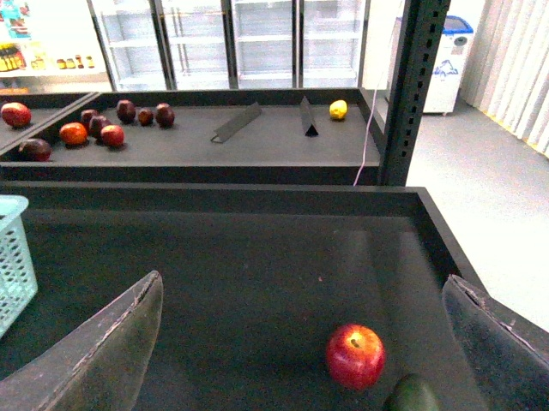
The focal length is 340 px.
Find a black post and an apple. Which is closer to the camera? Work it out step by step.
Black post: at (424, 17), depth ~ 59.6 cm
Apple: at (355, 350), depth ~ 44.5 cm
Comparison: 44.5 < 59.6
Answer: apple
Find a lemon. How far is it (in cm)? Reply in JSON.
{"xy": [338, 107], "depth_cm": 132.7}
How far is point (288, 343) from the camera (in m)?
0.531
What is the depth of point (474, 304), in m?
0.085
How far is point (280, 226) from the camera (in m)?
0.789
